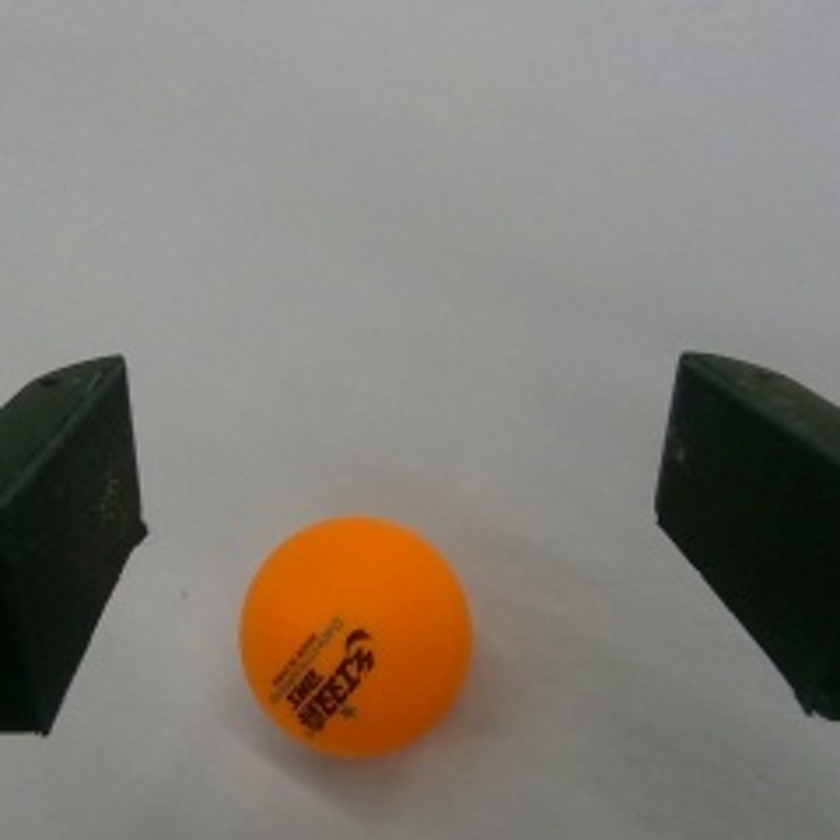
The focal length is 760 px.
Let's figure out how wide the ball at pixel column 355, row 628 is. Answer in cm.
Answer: approx. 3.8 cm
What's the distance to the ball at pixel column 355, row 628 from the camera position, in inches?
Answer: approx. 4.5 in
